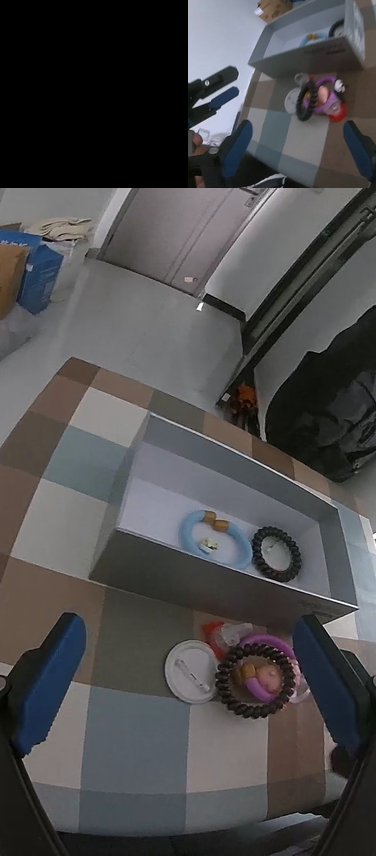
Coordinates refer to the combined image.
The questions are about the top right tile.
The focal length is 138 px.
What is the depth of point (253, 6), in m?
1.078
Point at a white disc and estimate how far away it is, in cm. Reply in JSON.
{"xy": [291, 100], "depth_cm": 20.8}
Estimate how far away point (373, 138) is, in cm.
11.4
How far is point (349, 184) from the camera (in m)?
0.106
